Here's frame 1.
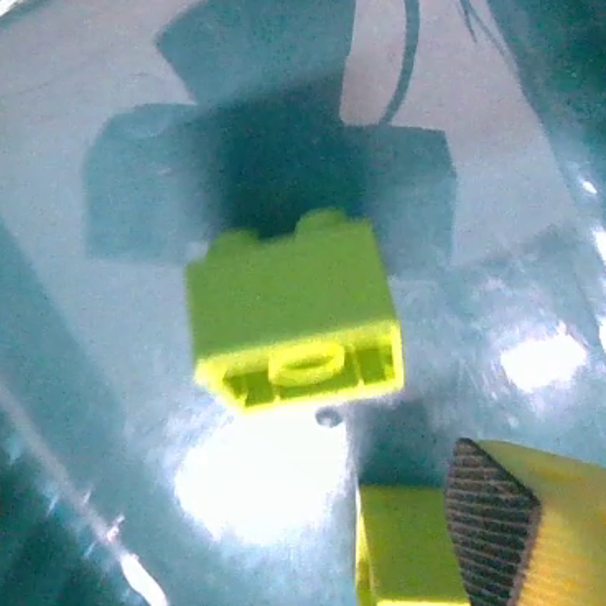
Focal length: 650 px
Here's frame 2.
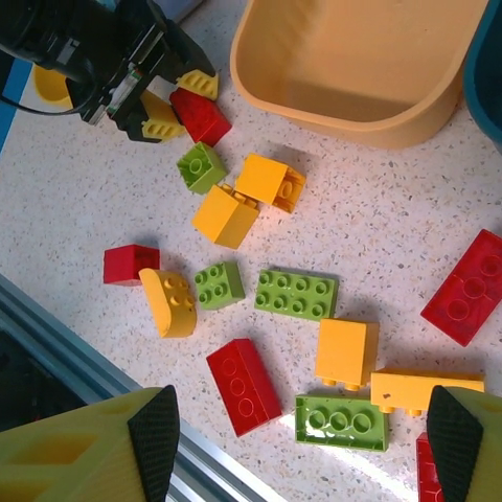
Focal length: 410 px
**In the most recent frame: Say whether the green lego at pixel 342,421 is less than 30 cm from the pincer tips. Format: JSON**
{"answer": true}

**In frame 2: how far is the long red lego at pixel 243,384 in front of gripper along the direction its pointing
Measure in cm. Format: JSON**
{"answer_cm": 15.8}

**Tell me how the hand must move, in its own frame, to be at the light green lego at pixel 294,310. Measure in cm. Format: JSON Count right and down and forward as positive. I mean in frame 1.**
{"right_cm": 1.2, "down_cm": -1.7, "forward_cm": 1.7}

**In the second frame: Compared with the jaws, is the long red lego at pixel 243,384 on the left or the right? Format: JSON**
{"answer": "left"}

